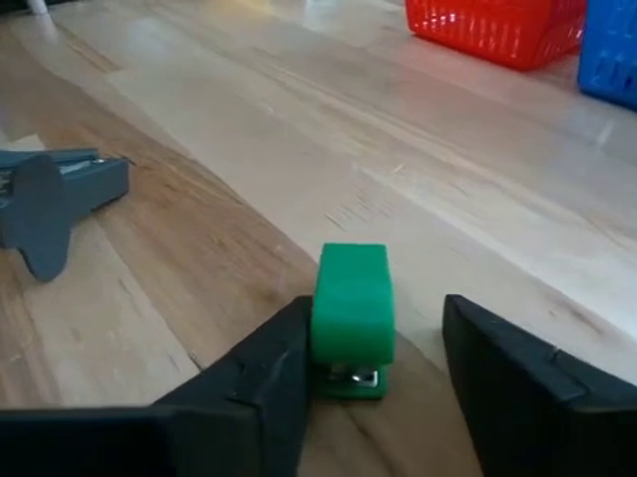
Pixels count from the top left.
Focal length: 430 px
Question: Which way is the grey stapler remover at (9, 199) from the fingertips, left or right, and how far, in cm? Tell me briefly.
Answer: Approximately 9.6 cm left.

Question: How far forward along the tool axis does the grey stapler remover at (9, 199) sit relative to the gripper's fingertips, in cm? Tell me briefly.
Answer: The grey stapler remover at (9, 199) is 0.9 cm ahead.

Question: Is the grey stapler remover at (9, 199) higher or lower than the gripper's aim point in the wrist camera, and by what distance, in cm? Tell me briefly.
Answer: Go 2.7 cm up.

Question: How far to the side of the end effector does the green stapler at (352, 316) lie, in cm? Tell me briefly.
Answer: Roughly 0.9 cm left for the green stapler at (352, 316).

